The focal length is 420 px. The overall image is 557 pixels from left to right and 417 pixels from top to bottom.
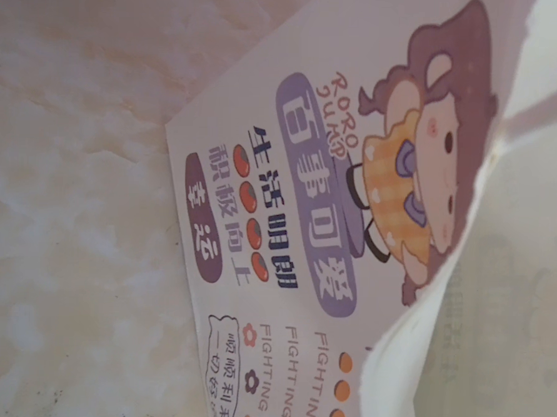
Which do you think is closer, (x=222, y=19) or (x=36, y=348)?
(x=36, y=348)

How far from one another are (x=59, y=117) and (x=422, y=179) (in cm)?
25.4

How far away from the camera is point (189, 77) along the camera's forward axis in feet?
1.088

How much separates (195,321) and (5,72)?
16.7 centimetres

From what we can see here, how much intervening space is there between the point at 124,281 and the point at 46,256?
41 mm

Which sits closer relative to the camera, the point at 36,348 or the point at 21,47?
the point at 36,348

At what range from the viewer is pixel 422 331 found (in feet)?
0.229

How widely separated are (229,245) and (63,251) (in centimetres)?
10.7

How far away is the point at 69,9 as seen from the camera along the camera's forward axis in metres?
0.313

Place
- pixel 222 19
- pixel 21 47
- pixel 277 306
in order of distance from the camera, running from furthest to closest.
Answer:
pixel 222 19 > pixel 21 47 > pixel 277 306

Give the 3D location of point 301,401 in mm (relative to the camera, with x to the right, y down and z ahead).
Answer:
(9, 74, 167)

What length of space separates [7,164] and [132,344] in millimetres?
115

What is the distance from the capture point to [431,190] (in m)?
0.100

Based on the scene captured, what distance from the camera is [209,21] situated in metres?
0.346

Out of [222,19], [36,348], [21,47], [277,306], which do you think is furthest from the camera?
[222,19]

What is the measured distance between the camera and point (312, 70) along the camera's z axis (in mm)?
152

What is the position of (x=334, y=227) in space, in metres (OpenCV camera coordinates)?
(0.019, 0.006, 0.139)

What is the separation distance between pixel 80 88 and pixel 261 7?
0.145 metres

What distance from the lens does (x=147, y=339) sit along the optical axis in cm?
28.7

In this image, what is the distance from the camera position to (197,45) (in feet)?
1.111

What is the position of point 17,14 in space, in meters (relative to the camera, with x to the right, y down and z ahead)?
(-0.141, -0.100, 0.302)

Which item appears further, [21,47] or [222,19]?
[222,19]

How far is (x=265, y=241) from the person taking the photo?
18.6 cm
